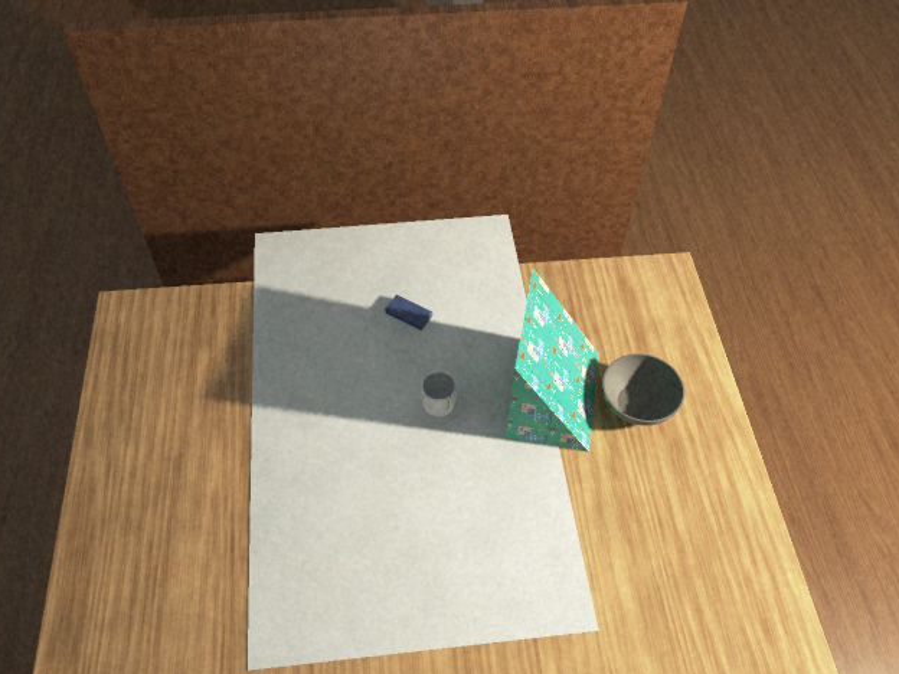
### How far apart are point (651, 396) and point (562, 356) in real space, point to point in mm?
149

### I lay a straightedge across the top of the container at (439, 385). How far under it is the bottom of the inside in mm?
36

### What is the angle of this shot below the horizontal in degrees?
54

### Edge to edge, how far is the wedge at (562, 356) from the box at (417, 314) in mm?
133

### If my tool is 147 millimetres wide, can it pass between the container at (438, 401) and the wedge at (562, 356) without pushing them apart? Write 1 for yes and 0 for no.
0

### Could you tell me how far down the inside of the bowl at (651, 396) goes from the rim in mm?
38

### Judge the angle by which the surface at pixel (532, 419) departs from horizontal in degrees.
90

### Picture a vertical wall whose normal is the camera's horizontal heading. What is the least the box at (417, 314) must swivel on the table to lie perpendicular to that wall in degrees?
61

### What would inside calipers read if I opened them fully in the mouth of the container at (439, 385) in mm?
41

